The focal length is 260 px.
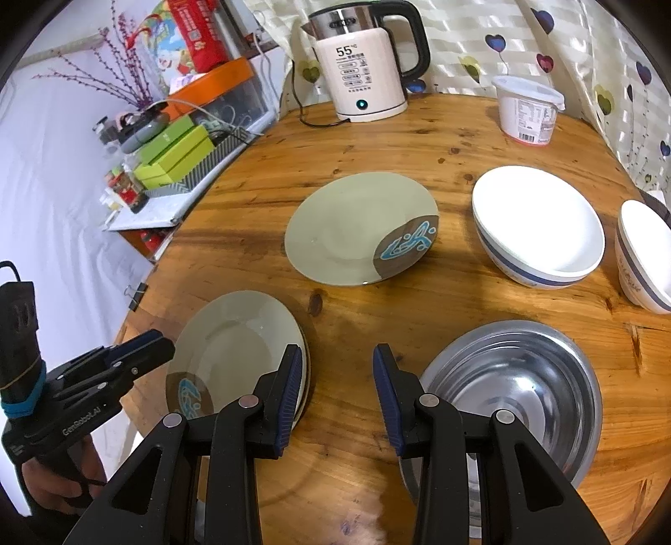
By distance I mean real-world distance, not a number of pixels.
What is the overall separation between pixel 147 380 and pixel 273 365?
0.630 feet

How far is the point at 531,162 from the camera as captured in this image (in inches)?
9.42

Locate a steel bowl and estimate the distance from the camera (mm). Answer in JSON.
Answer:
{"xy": [520, 390], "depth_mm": 128}

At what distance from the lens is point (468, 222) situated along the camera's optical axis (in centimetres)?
22.1

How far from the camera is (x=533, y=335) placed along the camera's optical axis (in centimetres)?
11.8

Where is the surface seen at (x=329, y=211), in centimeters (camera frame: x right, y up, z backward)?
(-0.6, 7.9, -26.8)

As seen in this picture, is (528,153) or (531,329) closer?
(531,329)

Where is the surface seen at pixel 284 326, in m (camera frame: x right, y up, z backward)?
(-0.039, -0.032, -0.197)

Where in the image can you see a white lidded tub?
(529, 111)

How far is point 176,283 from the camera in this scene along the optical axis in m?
0.311

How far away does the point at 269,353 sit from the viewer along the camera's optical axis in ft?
0.662

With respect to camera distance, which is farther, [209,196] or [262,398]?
[209,196]

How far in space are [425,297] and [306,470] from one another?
160mm

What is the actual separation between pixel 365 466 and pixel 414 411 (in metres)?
0.103

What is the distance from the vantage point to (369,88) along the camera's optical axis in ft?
1.137

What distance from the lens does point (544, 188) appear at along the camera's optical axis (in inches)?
5.83

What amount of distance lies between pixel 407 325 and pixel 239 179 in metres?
0.387

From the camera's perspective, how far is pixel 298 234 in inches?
10.09

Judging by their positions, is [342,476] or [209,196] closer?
[342,476]
